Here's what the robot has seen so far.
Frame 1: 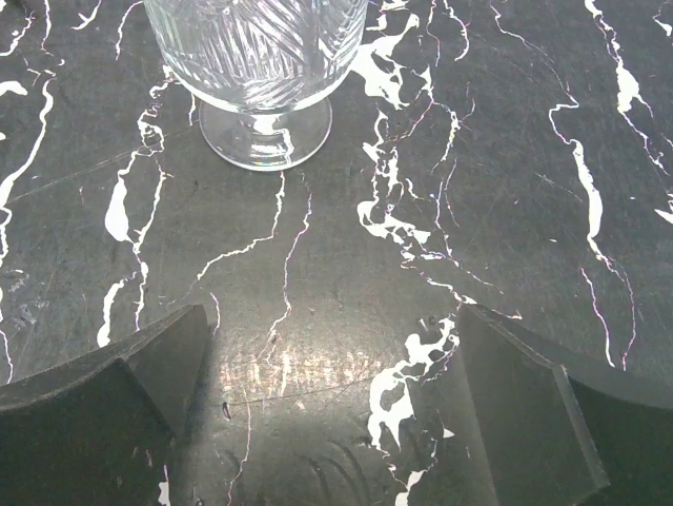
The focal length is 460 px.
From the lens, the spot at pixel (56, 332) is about 159 millimetres away.
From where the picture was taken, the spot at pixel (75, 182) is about 179 millimetres away.
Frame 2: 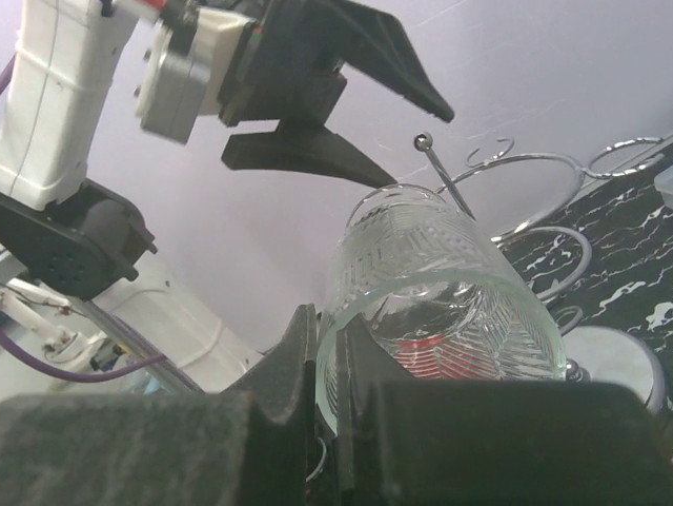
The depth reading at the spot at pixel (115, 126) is 677 millimetres.
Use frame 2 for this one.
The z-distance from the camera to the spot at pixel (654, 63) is 700 millimetres.
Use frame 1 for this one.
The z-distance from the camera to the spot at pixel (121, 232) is 174 millimetres.
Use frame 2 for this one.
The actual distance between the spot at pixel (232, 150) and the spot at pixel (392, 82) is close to 103 millimetres.
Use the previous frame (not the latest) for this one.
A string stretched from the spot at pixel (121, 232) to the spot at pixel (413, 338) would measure 118 millimetres.
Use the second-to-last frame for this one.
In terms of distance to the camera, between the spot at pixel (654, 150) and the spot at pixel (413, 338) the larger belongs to the spot at pixel (654, 150).
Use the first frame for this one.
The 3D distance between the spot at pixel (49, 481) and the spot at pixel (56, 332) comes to 104 millimetres.
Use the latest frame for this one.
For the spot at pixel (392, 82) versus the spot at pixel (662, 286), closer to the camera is the spot at pixel (392, 82).
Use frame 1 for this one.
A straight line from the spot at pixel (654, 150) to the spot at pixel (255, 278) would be 194 millimetres long.
